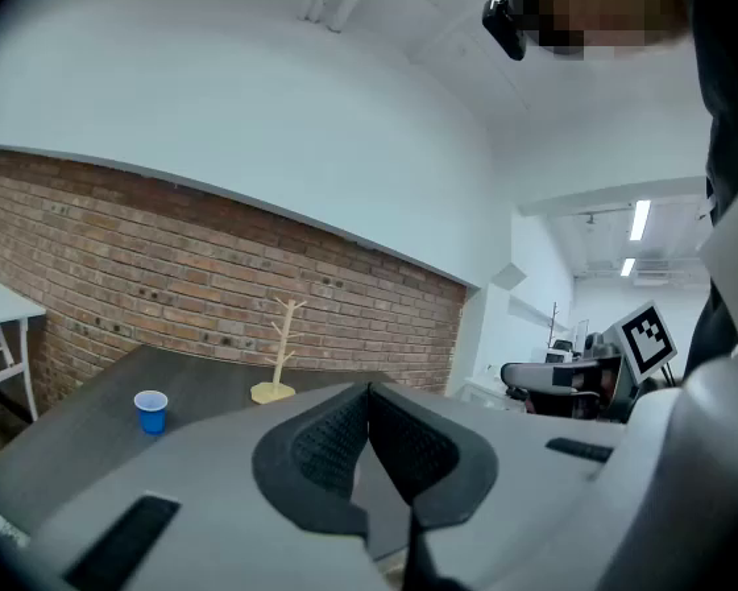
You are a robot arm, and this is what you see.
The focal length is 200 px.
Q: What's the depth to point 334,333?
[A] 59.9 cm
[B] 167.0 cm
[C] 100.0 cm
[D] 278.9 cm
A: C
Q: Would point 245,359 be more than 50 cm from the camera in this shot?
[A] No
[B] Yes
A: B
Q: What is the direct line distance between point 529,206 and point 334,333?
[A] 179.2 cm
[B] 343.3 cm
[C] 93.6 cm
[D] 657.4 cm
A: A
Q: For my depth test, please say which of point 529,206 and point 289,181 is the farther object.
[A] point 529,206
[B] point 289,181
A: A
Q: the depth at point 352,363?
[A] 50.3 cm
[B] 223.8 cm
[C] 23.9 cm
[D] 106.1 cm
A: D
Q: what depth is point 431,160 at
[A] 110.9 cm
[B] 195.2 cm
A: A
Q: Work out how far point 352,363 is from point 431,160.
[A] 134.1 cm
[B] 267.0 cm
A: A
